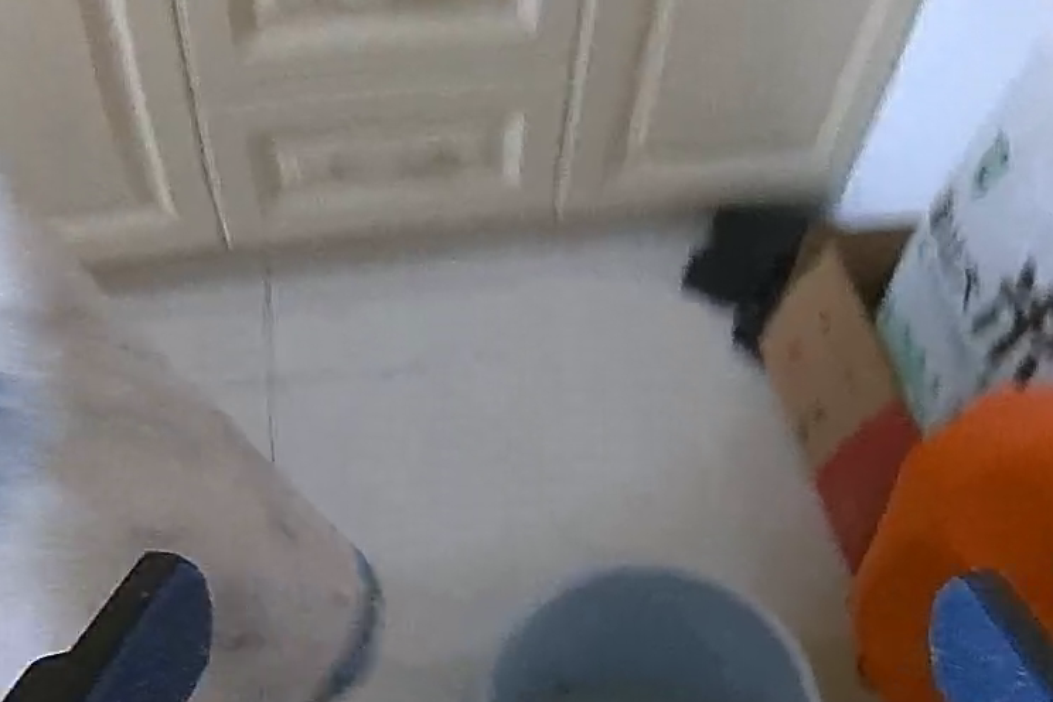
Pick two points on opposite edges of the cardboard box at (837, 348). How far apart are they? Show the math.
Real size: about 37.5 cm
Edges: (834, 229), (845, 559)
Apparent size = sqrt((845 - 834)^2 + (559 - 229)^2) = 330 px
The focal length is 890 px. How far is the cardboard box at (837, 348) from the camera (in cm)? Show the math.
Depth = focal length * real size / apparent size = 890 * 37.5 / 330 = 101.1 cm
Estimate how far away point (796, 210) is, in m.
1.227
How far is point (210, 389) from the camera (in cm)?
100.0
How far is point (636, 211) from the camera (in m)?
1.216
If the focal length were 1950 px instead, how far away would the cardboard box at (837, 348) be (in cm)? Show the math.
Depth = focal length * real size / apparent size = 1950 * 37.5 / 330 = 221.6 cm
